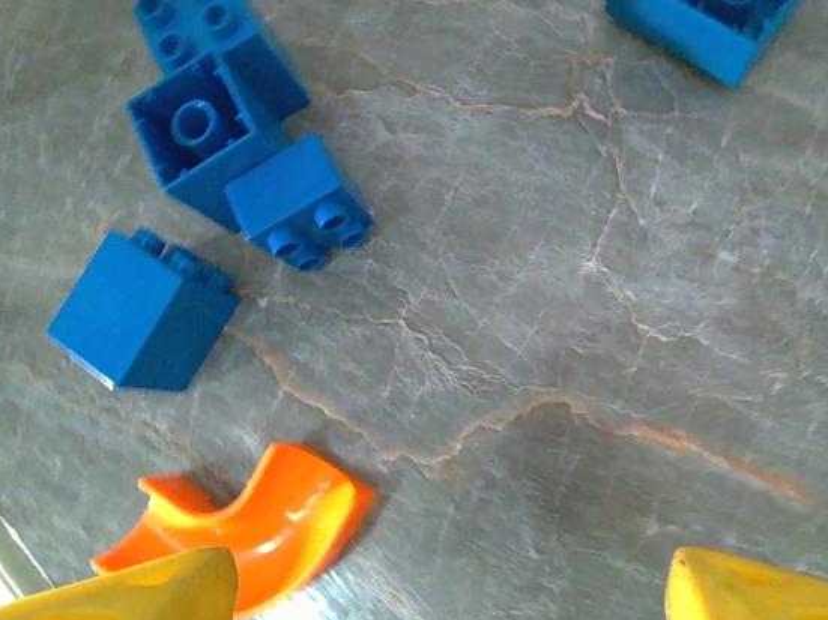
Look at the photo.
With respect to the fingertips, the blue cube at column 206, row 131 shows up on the left side of the frame.
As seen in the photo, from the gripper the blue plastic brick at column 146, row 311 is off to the left.
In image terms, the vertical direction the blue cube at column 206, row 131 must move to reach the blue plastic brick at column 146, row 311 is down.
